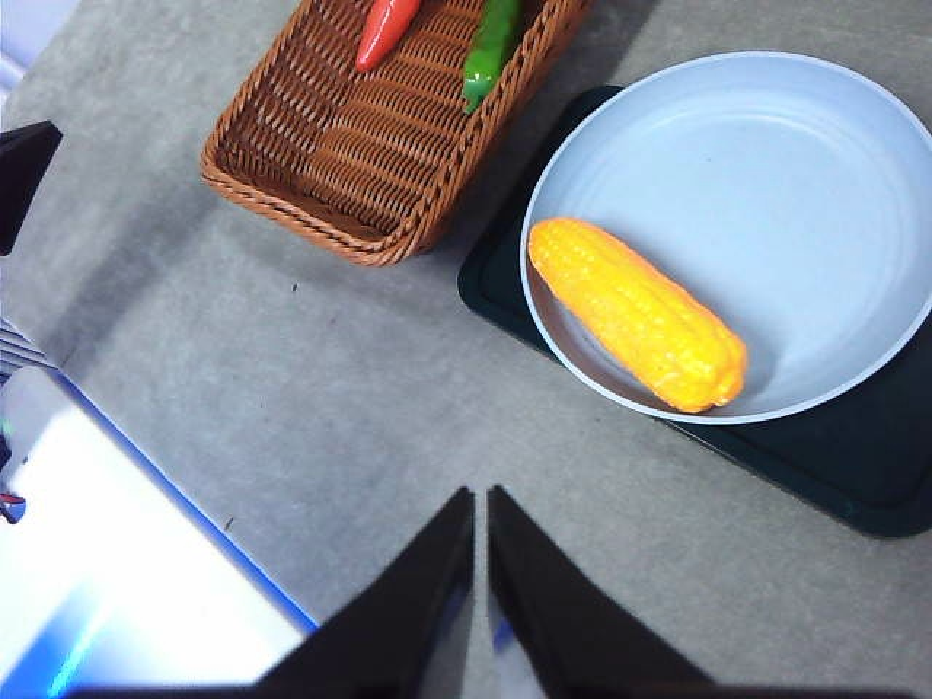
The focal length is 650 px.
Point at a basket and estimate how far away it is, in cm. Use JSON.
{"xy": [337, 219], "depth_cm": 41.0}
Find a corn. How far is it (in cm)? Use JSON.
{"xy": [637, 312], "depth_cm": 30.8}
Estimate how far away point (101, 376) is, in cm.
49.6
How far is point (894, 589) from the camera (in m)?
0.273
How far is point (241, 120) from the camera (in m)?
0.454
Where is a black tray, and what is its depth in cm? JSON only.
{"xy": [859, 466], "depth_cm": 28.7}
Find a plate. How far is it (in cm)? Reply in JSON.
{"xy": [816, 162], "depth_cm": 33.8}
